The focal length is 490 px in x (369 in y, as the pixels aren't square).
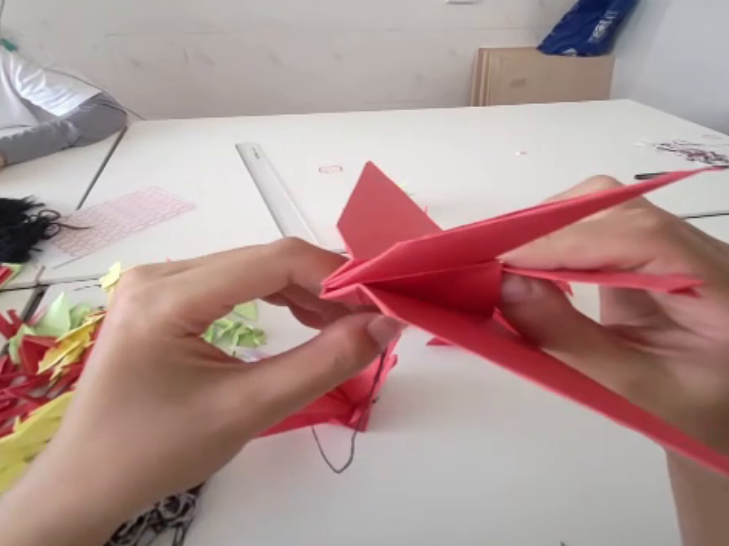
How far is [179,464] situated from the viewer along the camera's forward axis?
161 millimetres

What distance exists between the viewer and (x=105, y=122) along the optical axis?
919mm

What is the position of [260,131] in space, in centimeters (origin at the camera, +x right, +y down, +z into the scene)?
(-21.2, -37.5, 93.5)

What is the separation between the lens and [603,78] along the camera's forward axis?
6.480ft

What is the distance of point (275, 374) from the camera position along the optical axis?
159mm

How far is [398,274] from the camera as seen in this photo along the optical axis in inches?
5.36

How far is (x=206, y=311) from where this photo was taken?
147 millimetres

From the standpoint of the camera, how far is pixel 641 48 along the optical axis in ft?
5.751

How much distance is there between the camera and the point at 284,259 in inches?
5.89

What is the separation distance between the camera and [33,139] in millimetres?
810
